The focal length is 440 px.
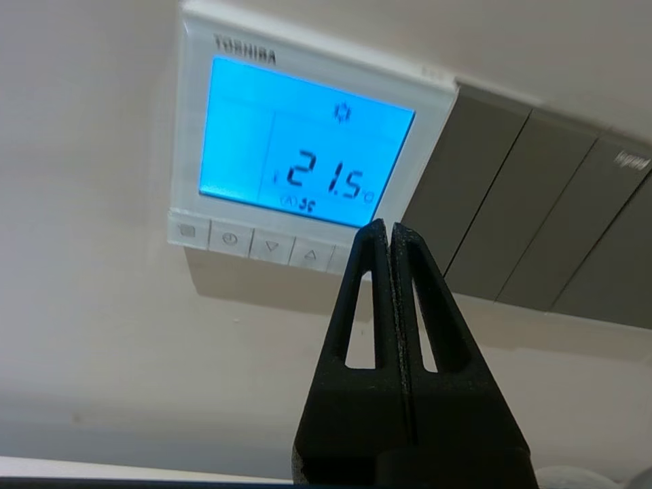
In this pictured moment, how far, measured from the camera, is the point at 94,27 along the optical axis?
0.145 metres

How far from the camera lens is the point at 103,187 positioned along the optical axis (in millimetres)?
181

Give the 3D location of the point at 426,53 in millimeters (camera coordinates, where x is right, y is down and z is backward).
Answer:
(34, -64, -147)

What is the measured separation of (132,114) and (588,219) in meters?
0.180

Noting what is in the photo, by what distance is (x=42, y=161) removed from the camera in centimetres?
17.4

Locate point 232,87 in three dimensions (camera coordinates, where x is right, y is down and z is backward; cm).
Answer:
(-2.9, -4.8, -13.9)

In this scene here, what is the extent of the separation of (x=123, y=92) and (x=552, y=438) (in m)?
0.339

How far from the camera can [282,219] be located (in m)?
0.171

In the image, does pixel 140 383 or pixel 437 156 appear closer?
pixel 437 156

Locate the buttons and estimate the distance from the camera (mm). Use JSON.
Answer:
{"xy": [271, 246], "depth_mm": 178}

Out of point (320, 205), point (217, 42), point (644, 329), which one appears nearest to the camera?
point (217, 42)

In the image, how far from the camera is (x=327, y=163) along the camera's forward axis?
0.156m

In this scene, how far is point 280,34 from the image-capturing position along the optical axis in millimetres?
132

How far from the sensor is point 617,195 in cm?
16.7

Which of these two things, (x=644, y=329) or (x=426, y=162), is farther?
(x=644, y=329)

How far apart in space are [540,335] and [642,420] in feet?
0.450

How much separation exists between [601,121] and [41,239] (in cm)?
23.3

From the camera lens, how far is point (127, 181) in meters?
0.179
